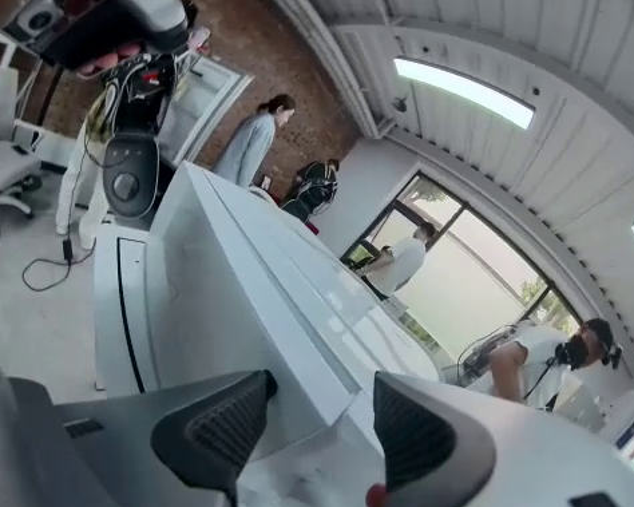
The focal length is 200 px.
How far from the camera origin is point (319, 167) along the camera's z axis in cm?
233.2

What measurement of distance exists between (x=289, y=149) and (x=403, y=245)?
211.1 centimetres

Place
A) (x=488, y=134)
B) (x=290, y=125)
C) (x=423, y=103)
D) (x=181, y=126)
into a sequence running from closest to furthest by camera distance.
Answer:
(x=181, y=126) → (x=488, y=134) → (x=423, y=103) → (x=290, y=125)

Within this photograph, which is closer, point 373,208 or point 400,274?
point 400,274

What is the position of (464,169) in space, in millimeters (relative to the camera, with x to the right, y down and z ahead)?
(2064, -1237, 2398)

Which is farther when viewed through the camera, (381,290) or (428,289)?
(428,289)

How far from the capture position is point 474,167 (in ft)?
7.59

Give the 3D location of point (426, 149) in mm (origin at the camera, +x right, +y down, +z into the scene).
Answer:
(1643, -1628, 2727)

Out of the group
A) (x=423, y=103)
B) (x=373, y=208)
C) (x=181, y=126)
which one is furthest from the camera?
(x=373, y=208)

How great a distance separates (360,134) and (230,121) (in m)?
2.29

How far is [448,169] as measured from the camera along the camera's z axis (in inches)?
99.78

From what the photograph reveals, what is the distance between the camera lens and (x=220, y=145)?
218.2 cm

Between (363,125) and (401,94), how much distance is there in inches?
34.21

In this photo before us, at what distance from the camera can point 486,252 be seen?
2.45 metres

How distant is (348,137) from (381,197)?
1222 millimetres

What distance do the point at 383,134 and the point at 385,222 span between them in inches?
57.80

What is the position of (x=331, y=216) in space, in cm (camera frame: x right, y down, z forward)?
(24.5, -66.2, 354.1)

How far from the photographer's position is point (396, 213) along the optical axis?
3.24 m

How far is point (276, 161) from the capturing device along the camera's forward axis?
282.8 cm

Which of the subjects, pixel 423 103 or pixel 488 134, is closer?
pixel 488 134

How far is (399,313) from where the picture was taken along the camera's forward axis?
2.58 metres

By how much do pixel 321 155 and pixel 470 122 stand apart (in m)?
2.20

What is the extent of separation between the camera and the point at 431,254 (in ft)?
9.29
